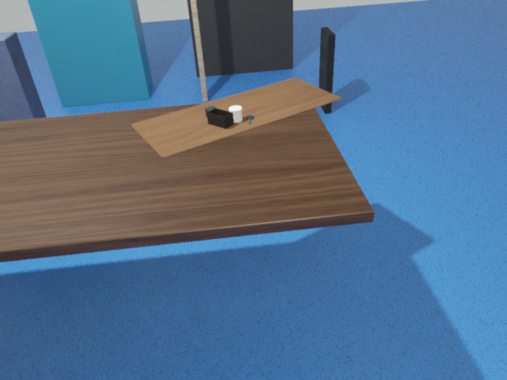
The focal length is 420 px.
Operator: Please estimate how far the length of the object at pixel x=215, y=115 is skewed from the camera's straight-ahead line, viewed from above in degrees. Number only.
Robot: 52
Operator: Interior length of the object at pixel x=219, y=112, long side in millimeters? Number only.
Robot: 61
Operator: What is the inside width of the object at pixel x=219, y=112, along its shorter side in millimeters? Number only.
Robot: 33
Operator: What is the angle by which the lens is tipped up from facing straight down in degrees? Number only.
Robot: 56
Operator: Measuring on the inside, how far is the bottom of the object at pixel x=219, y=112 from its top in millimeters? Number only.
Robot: 33
